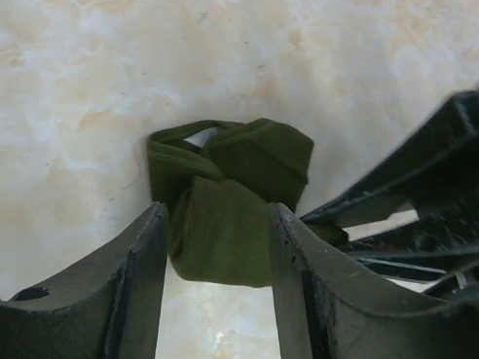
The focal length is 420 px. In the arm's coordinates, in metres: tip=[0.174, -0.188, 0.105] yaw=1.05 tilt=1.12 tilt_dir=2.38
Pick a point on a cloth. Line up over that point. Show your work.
Cloth: pixel (217, 180)
Going straight down, the gripper lands at: (140, 223)
Gap right in the picture ~ 0.034 m
Gap up in the picture ~ 0.023 m
Picture right, in the arm's axes = (cos(yaw), sin(yaw)) = (cos(1.05), sin(1.05)) = (0.498, 0.867)
Picture up, in the arm's axes = (-sin(yaw), cos(yaw)) = (-0.867, 0.498)
Move = gap right * picture right + gap up * picture up = 0.034 * (0.498, 0.867) + 0.023 * (-0.867, 0.498) = (-0.003, 0.041) m
Goal = tip + move = (0.174, -0.188) + (-0.003, 0.041) = (0.171, -0.147) m
Distance to move = sqrt((-0.003)**2 + 0.041**2) = 0.041 m
Lined up before the move (within 0.02 m)? 0.041 >= 0.02, so no
